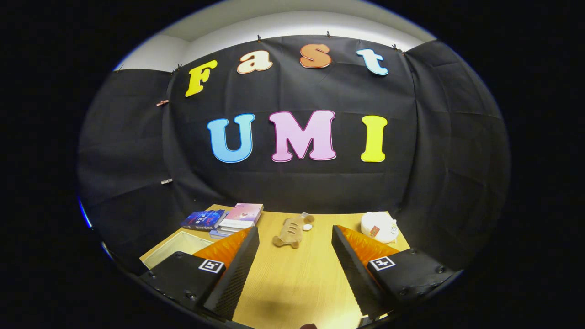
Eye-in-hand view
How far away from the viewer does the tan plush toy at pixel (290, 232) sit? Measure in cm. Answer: Depth: 57.2 centimeters.
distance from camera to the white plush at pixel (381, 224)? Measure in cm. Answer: 46.1 centimeters, roughly.
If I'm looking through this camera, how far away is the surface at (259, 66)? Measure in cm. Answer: 68.0 centimeters from the camera.
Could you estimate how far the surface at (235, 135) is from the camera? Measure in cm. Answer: Estimated at 80.4 centimeters.
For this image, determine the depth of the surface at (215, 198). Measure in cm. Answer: Estimated at 96.9 centimeters.
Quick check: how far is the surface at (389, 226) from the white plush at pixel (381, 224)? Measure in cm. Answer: The distance is about 4.0 centimeters.
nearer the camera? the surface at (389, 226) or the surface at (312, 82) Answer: The surface at (389, 226) is closer.
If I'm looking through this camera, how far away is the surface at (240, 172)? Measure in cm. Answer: The depth is 86.5 centimeters.
